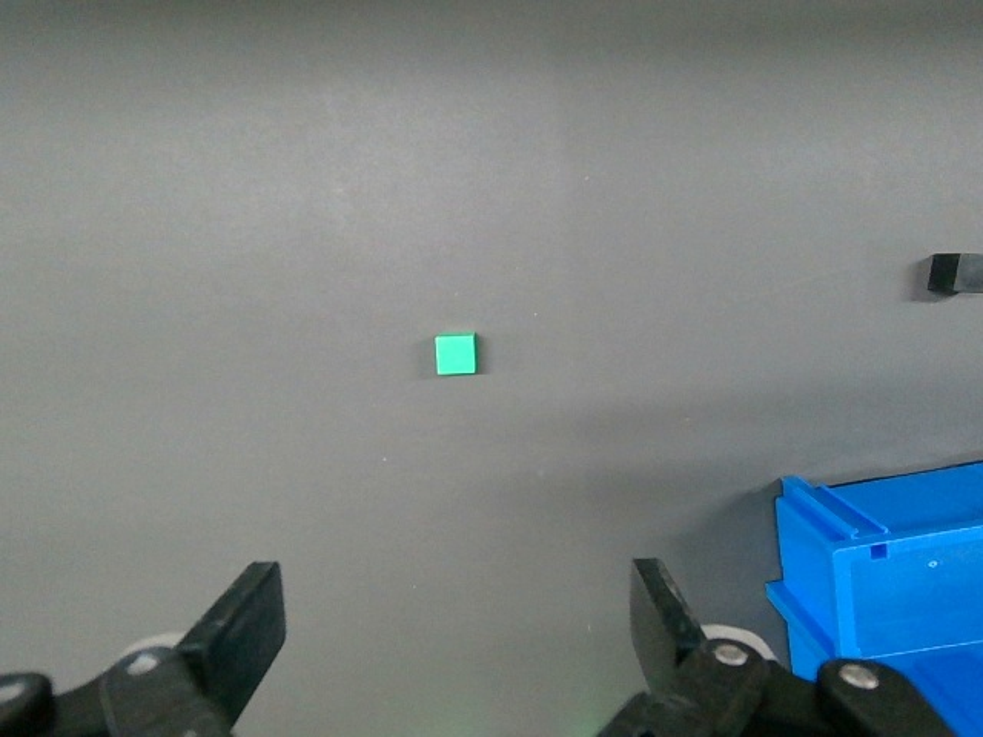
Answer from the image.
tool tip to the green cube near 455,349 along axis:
41 cm
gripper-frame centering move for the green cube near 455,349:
3 cm left and 5 cm up
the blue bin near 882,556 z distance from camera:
47 cm
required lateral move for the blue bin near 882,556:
right
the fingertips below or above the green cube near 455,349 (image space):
below
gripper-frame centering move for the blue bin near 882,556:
32 cm right and 11 cm down
